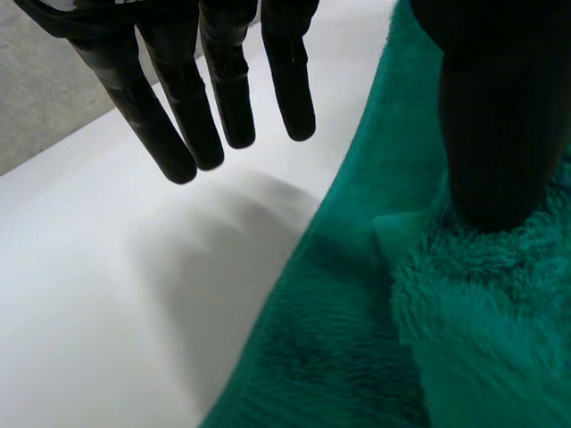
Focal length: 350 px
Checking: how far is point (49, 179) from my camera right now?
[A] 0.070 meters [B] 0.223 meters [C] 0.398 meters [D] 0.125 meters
[C] 0.398 meters
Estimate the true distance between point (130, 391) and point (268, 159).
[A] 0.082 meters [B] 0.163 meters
[B] 0.163 meters
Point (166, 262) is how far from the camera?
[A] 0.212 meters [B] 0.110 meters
[A] 0.212 meters
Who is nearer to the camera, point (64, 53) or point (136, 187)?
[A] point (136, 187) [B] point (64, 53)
[A] point (136, 187)
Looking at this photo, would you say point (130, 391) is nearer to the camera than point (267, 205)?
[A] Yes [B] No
[A] Yes
